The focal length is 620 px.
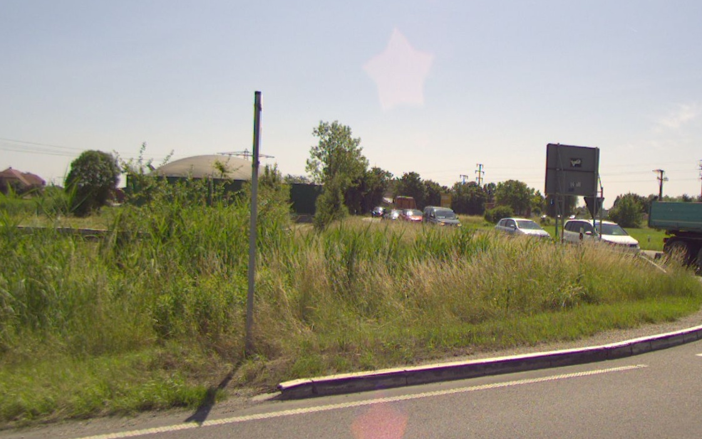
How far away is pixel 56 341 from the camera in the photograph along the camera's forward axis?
707cm

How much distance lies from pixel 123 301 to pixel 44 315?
105cm

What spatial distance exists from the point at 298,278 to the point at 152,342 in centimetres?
213

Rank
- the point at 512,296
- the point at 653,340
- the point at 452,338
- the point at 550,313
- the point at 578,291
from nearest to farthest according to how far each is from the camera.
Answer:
1. the point at 452,338
2. the point at 653,340
3. the point at 550,313
4. the point at 512,296
5. the point at 578,291

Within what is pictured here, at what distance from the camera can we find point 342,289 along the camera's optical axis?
9.95 m

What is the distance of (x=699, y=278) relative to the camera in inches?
633

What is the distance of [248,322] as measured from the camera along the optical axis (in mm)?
6513

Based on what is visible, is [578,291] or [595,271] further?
[595,271]

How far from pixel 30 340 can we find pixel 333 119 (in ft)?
208

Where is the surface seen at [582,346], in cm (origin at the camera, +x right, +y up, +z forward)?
(286, -151, 736)

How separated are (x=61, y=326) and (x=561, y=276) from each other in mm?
8546

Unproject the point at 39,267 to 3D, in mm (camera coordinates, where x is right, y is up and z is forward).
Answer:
(-3694, -558, 7790)

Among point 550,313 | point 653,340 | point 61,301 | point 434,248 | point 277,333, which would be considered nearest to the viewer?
point 277,333

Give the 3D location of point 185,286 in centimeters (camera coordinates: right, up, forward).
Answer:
(-228, -90, 887)

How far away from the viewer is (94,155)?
7504 centimetres

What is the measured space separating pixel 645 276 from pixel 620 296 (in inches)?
55.4

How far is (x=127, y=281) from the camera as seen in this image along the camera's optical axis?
8.66 metres

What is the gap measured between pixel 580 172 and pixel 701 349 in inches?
530

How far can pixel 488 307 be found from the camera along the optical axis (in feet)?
31.1

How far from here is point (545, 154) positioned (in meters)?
20.2

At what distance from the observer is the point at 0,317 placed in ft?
24.3

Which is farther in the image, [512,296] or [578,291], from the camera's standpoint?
[578,291]
